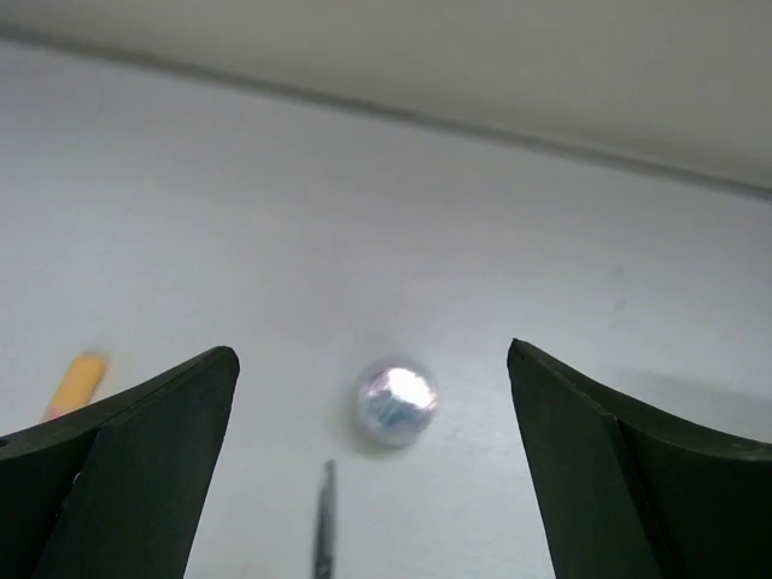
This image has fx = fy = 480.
Project the fingertip-to-roll at x=395, y=402 vector onto the approach axis: how long is it in metres? Answer in a sentence.
For the fingertips to be even with the roll at x=395, y=402, the arm must advance 0.075 metres.
Quick one: lateral offset from the jaws to the roll at x=395, y=402 in metres? Answer in a sentence.
With respect to the gripper tips, the lateral displacement of the roll at x=395, y=402 is 0.010 metres to the right.
